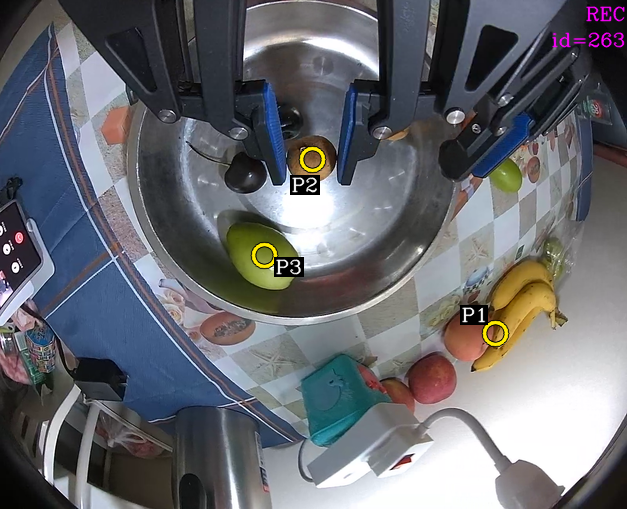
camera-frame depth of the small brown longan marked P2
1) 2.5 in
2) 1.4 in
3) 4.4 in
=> 3) 4.4 in
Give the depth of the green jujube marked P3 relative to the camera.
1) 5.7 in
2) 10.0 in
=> 1) 5.7 in
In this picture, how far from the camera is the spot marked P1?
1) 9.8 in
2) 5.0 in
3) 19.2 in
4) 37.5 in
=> 1) 9.8 in
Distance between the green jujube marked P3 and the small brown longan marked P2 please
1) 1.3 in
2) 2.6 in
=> 2) 2.6 in
